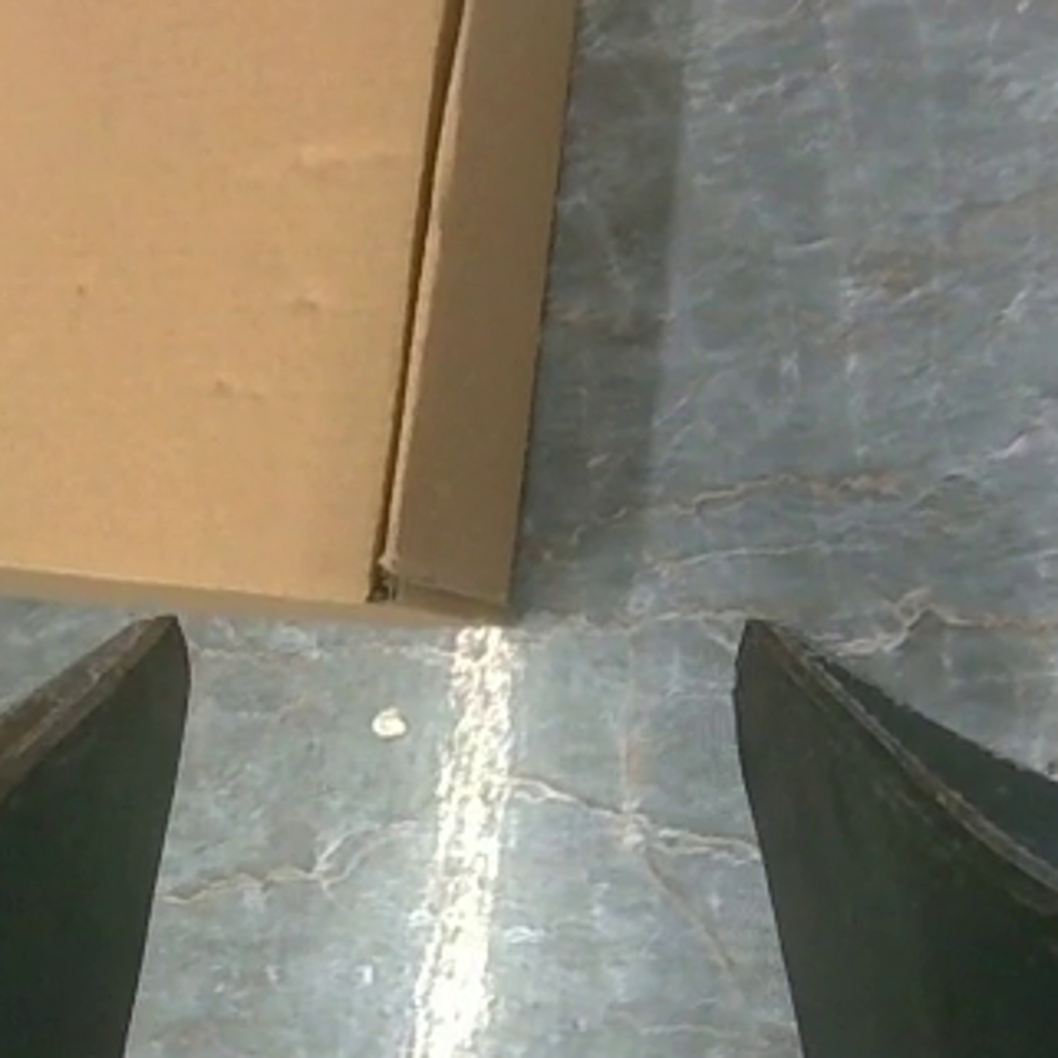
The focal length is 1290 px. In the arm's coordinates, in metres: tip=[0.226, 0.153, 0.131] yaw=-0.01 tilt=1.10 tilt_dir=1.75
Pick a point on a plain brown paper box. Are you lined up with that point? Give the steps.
Plain brown paper box: at (14, 156)
Spot straight below the gripper: (674, 682)
Error right in the image ≈ -0.114 m
Error up in the image ≈ 0.103 m
Image right, in the arm's axes = (cos(yaw), sin(yaw)) = (cos(-0.01), sin(-0.01)) = (1.000, -0.010)
Image up, in the arm's axes = (-sin(yaw), cos(yaw)) = (0.010, 1.000)
Move = error right · image right + error up · image up = -0.114 · (1.000, -0.010) + 0.103 · (0.010, 1.000) = (-0.113, 0.104) m
Target = tip + move = (0.226, 0.153) + (-0.113, 0.104) = (0.113, 0.257) m
Length of the move = √((-0.113)² + 0.104²) = 0.154 m
Lined up (within 0.02 m)? 0.154 ≥ 0.02, so no
